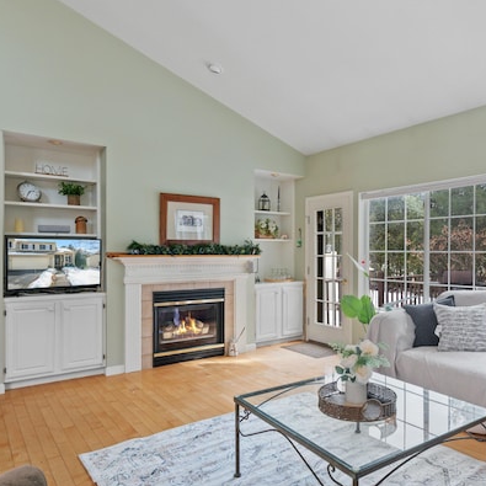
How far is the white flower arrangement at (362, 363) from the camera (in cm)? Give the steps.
Edge pixels: (337, 363), (386, 363)
Physical span ~ 25.5 cm
Apparent span = 386 - 337 = 49 px
Focal length ~ 420 px
Distance from the camera = focal length * physical span / apparent span = 420 * 25.5 / 49 = 218.6 cm
